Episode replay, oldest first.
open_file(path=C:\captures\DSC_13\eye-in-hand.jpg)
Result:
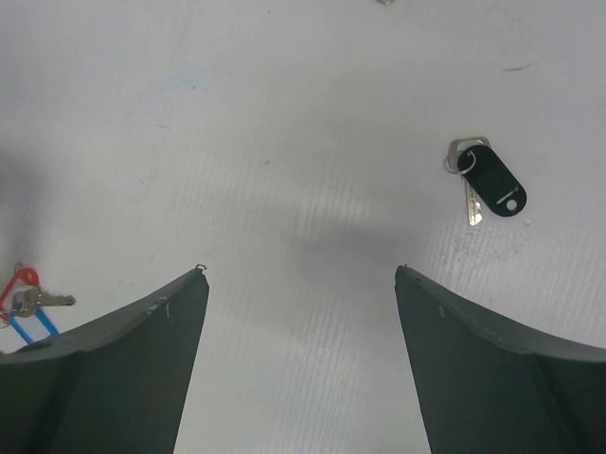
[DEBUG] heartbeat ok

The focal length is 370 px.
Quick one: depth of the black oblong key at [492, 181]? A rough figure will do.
0.22 m

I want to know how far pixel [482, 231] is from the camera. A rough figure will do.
0.22 m

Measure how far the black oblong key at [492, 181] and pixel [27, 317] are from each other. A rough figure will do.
0.36 m

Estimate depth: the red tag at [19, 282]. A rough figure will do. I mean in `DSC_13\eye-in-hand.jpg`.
0.30 m

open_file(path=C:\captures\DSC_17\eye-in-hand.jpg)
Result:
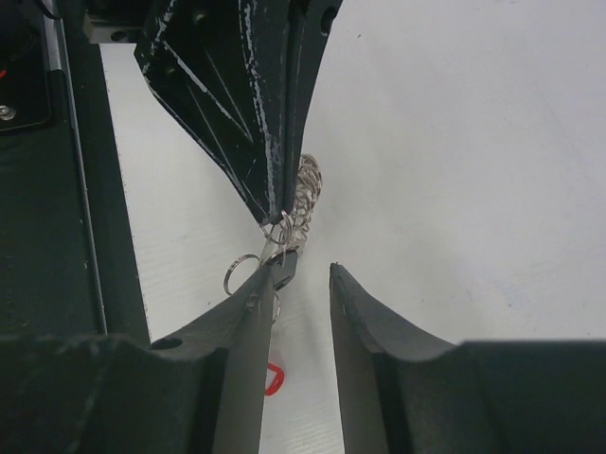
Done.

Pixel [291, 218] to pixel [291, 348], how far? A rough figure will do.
0.16 m

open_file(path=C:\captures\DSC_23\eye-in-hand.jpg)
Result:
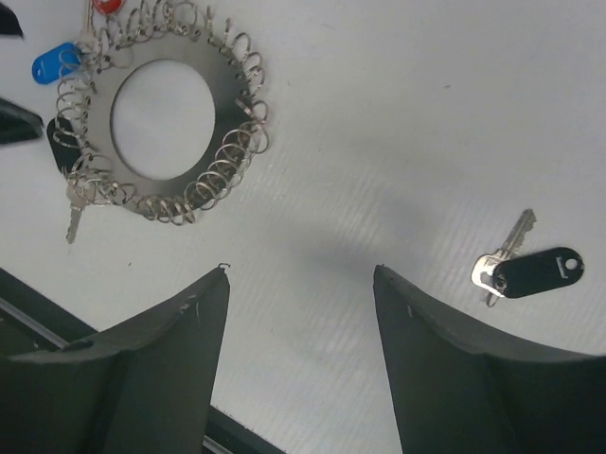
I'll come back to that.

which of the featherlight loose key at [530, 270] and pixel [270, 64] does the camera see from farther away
pixel [270, 64]

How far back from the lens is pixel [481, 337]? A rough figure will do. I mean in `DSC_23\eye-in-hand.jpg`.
0.08 m

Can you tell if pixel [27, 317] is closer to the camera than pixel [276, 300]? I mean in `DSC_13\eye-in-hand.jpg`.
no

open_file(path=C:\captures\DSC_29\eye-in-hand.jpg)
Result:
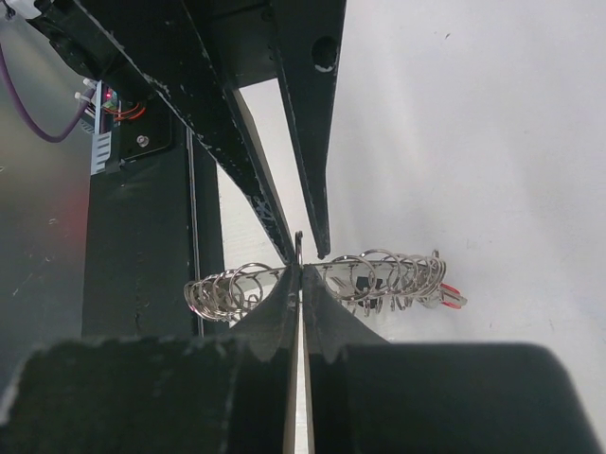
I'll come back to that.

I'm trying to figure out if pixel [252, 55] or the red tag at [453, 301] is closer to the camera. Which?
pixel [252, 55]

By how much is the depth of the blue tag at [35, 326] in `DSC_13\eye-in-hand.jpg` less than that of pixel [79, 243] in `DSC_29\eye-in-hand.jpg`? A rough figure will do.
0.12 m

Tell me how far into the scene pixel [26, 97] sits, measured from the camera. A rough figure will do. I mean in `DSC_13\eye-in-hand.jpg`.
0.29 m

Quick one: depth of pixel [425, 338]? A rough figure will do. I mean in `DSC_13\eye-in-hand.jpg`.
0.11 m

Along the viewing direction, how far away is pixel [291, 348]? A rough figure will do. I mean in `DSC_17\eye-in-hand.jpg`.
0.29 m

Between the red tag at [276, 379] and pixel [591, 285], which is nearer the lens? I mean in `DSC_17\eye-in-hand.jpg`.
the red tag at [276, 379]

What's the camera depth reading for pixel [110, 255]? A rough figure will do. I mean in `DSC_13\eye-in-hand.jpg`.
0.28 m

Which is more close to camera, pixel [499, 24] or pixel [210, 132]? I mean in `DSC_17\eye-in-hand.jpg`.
pixel [210, 132]

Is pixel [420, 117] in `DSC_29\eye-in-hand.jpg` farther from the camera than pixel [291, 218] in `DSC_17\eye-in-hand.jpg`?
yes

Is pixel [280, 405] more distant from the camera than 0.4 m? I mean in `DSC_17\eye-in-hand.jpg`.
no

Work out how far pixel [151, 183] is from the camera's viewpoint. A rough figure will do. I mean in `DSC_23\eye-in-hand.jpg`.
0.27 m

